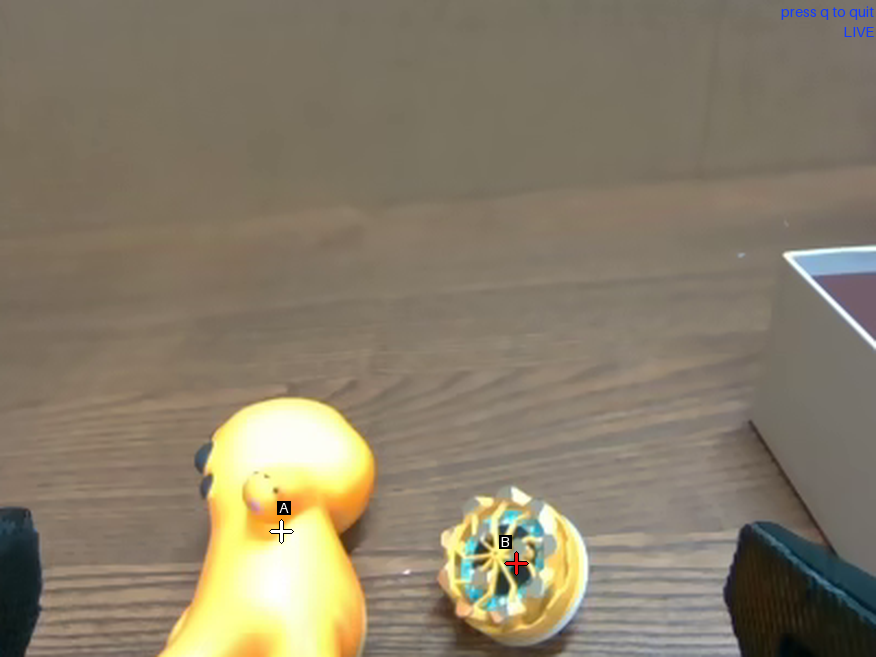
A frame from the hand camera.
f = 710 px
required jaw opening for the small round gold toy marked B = 52 millimetres
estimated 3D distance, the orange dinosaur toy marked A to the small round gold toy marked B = 84 millimetres
